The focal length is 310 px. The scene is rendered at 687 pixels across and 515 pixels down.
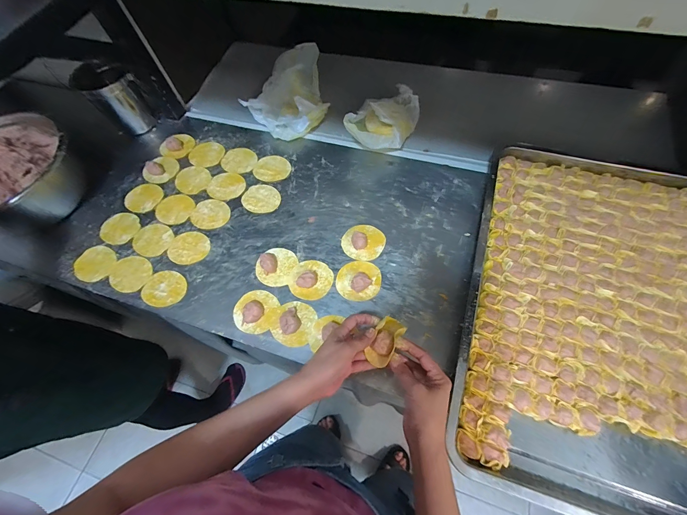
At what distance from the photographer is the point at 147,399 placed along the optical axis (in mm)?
768

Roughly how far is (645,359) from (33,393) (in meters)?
0.97

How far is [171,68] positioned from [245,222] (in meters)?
0.44

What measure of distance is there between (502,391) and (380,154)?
516 millimetres

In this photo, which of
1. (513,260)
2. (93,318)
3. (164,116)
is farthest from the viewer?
(93,318)

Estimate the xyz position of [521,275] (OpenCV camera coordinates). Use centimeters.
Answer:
(29.9, 3.1, 51.0)

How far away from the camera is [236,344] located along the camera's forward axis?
0.89 metres

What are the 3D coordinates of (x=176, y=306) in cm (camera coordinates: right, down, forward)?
(-31.0, 9.1, 57.2)

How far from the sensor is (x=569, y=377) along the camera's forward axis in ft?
1.44

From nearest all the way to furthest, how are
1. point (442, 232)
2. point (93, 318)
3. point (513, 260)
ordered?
point (513, 260), point (442, 232), point (93, 318)

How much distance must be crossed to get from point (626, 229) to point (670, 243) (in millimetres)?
65

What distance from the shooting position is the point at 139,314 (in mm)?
1199

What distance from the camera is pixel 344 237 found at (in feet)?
1.99

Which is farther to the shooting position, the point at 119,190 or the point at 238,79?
the point at 238,79

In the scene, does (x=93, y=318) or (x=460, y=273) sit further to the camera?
(x=93, y=318)

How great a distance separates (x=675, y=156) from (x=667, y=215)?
0.25 metres

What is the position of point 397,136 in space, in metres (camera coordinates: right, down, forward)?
(0.115, -0.257, 0.650)

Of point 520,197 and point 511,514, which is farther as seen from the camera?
point 511,514

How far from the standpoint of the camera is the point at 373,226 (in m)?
0.61

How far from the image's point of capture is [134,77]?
2.232 feet

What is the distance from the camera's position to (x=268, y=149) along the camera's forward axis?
0.72 meters

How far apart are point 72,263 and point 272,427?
0.56 metres

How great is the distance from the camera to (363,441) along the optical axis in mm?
1146
